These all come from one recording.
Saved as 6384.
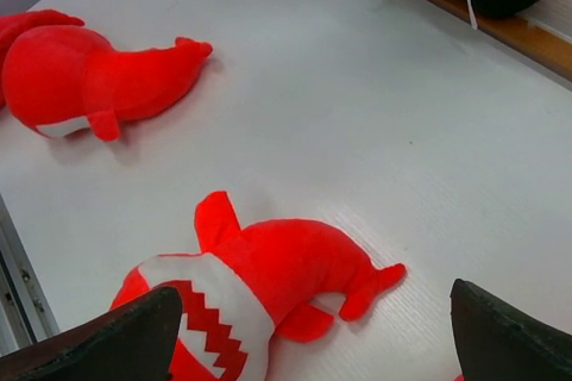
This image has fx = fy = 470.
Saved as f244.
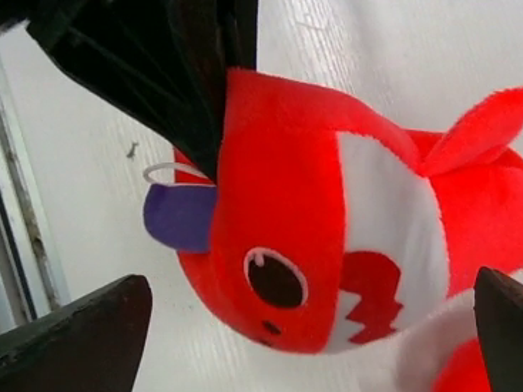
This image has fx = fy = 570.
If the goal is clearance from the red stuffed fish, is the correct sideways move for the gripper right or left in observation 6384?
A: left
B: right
B
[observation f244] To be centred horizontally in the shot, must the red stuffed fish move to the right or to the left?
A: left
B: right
A
